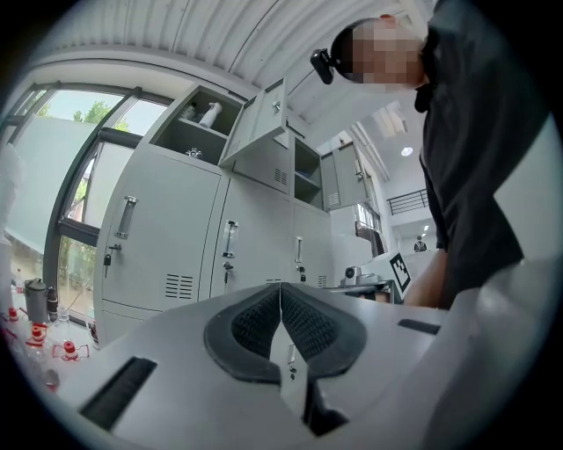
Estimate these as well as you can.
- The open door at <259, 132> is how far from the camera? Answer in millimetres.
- Its depth is about 312 millimetres.
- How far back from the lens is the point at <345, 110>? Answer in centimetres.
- Estimated at 114.2 centimetres.
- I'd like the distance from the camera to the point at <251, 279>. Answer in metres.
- I'd estimate 0.390 metres.
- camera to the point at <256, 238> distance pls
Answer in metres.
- The depth is 0.432 metres.
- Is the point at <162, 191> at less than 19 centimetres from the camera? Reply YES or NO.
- NO
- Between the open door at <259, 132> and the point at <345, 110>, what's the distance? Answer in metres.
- ~1.529 metres
